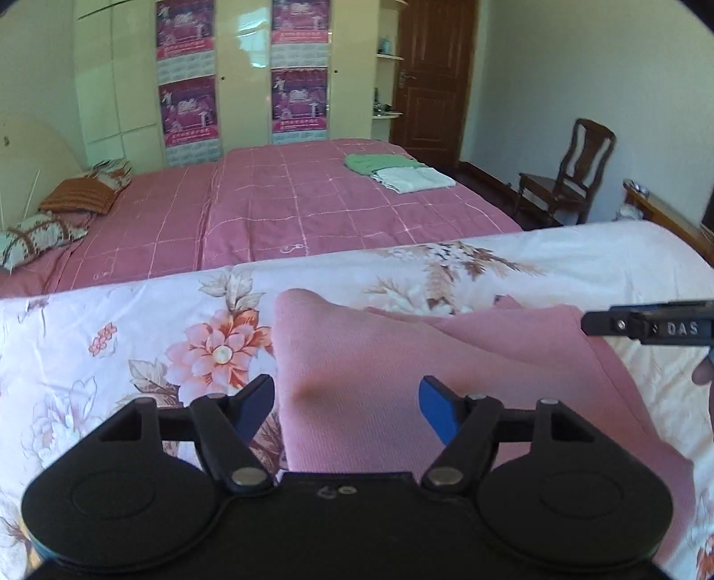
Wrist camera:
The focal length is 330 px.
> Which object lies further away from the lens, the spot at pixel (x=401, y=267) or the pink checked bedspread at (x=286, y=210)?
It would be the pink checked bedspread at (x=286, y=210).
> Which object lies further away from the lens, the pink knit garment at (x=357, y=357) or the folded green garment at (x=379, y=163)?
It would be the folded green garment.
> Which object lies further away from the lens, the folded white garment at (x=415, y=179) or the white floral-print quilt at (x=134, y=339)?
It would be the folded white garment.
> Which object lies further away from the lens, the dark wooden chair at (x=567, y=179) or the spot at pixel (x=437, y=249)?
It would be the dark wooden chair at (x=567, y=179).
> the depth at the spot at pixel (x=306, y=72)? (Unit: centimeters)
About 179.3 cm.
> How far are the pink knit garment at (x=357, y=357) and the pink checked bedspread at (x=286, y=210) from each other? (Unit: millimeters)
Estimated: 878 mm.
